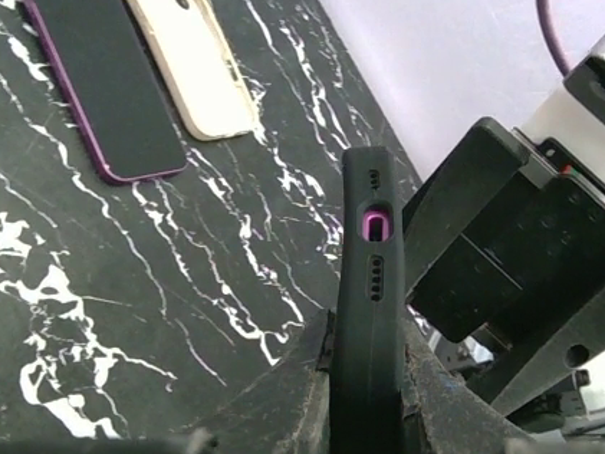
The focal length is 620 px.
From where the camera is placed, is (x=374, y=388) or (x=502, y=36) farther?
(x=502, y=36)

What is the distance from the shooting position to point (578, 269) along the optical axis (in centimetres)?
22.3

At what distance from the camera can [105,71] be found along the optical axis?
42.5cm

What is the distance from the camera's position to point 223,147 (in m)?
0.496

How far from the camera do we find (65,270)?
35.5 cm

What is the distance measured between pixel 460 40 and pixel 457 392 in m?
0.685

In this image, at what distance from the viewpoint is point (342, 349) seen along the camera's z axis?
0.338 feet

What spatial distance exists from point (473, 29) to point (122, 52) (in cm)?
42.3

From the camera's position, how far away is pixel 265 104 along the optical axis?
0.561m

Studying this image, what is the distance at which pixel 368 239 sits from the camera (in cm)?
12.1

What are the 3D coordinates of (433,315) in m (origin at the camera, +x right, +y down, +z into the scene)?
(0.056, 0.038, 0.259)

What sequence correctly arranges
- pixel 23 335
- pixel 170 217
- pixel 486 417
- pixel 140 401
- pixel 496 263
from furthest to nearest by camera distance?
pixel 170 217 > pixel 140 401 > pixel 23 335 > pixel 496 263 > pixel 486 417

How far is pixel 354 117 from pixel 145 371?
1.328 feet

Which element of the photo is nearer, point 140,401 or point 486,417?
point 486,417

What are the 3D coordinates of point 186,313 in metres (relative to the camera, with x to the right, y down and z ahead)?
(-0.072, 0.056, 0.405)

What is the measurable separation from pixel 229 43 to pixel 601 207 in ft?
1.354

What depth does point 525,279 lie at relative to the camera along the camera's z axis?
23.3cm

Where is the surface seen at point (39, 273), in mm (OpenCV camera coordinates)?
(-137, 25, 343)

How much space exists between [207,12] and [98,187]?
0.209 metres

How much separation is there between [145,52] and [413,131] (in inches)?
15.18

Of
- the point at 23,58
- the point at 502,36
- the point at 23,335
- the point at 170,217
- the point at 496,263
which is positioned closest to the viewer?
the point at 496,263

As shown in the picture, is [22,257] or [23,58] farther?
[23,58]

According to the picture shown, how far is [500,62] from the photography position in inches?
27.60
